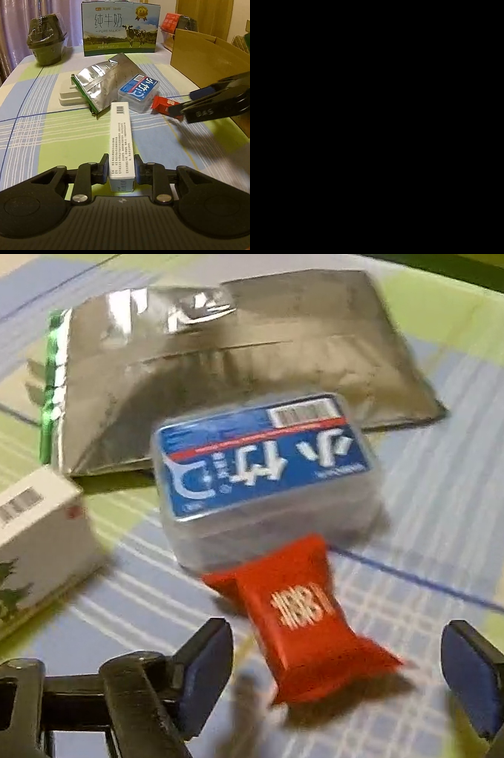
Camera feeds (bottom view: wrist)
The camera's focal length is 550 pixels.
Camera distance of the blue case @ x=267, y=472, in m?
0.204 m.
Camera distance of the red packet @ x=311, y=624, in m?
0.170 m.
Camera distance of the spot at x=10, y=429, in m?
0.278 m.
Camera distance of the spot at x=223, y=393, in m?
0.235 m.
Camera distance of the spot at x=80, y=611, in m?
0.201 m.
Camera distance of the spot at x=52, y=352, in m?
0.248 m.
